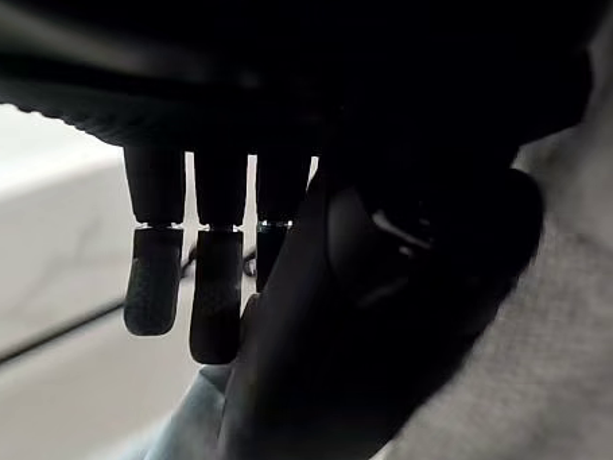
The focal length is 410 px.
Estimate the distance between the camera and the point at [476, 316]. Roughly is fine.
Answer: The depth is 7 cm.
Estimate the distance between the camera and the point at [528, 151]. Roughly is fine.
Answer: The depth is 7 cm.
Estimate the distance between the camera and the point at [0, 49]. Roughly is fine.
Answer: The depth is 6 cm.
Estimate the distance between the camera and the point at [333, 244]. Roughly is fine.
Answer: The depth is 7 cm.
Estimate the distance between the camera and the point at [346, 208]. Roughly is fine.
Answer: The depth is 7 cm.
